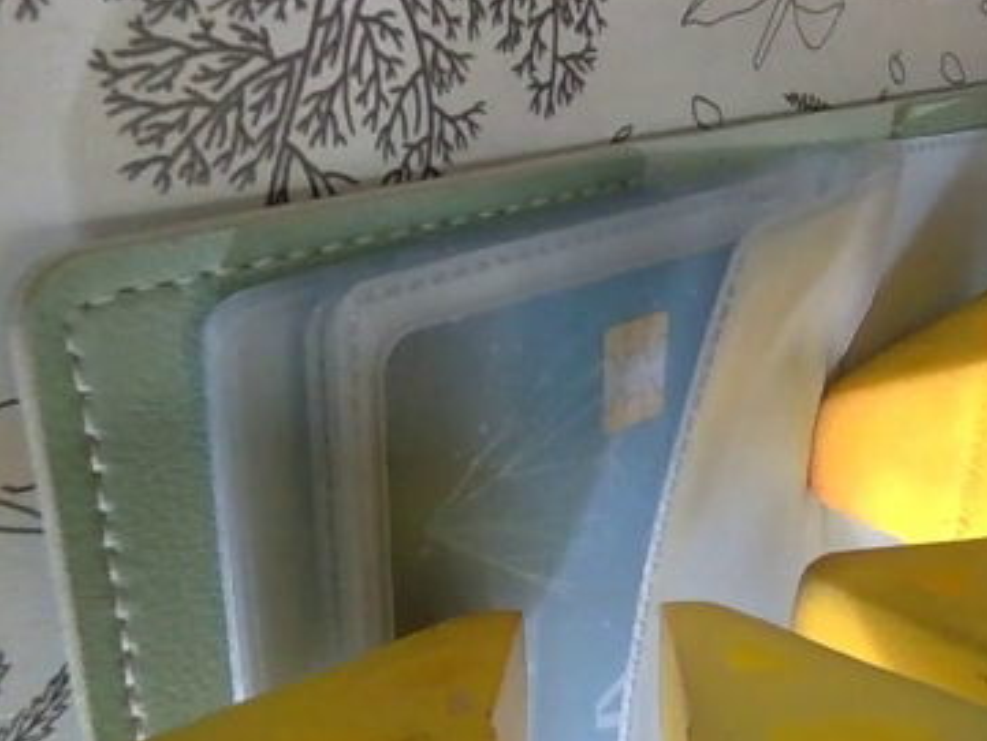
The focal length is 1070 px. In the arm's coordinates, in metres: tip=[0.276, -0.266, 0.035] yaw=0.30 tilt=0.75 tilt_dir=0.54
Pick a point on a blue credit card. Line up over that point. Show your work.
Blue credit card: at (509, 433)
Spot straight below the gripper: (527, 612)
Offset right in the image ≈ -0.001 m
Offset up in the image ≈ 0.019 m
Image right, in the arm's axes = (cos(yaw), sin(yaw)) = (cos(0.30), sin(0.30)) = (0.955, 0.296)
Image up, in the arm's axes = (-sin(yaw), cos(yaw)) = (-0.296, 0.955)
Move = offset right * image right + offset up * image up = -0.001 * (0.955, 0.296) + 0.019 * (-0.296, 0.955) = (-0.007, 0.018) m
Target = tip + move = (0.276, -0.266) + (-0.007, 0.018) = (0.269, -0.248) m
Distance to move = sqrt((-0.007)^2 + 0.018^2) = 0.019 m
Lined up to begin with (within 0.02 m)? 0.019 < 0.02, so yes
